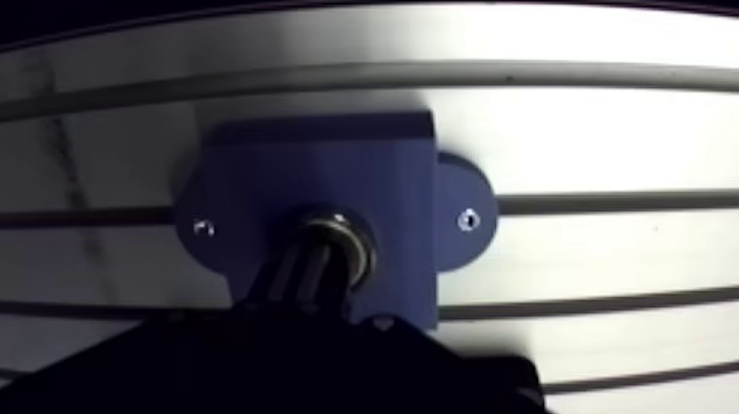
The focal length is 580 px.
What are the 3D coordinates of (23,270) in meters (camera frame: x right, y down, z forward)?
(-0.165, 0.030, 0.236)

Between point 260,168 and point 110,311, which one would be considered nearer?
point 260,168

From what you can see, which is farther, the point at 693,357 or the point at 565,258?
the point at 693,357

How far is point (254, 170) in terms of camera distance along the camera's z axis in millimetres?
179

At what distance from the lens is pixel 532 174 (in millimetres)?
201

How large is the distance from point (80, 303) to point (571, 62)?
0.233 metres

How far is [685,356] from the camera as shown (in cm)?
24.1

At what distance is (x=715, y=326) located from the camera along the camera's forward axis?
23.2cm

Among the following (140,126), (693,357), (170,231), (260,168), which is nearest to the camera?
(260,168)

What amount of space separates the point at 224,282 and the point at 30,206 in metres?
0.094

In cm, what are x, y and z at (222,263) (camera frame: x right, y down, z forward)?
(-5.1, 1.9, 19.3)

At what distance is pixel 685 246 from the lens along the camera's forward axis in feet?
0.696

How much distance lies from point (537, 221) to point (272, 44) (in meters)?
0.116

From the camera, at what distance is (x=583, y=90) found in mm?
185

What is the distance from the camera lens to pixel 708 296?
22.8 centimetres

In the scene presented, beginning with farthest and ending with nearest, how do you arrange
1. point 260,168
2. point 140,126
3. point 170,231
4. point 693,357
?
point 693,357
point 170,231
point 140,126
point 260,168

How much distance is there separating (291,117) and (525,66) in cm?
8.2

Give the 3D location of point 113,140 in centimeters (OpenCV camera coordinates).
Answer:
(-9.8, -2.5, 20.3)

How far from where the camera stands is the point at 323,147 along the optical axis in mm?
175

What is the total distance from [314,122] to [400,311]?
71mm

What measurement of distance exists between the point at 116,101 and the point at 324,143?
0.089m

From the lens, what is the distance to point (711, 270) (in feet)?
0.712

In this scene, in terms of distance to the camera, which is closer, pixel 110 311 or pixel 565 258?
pixel 565 258
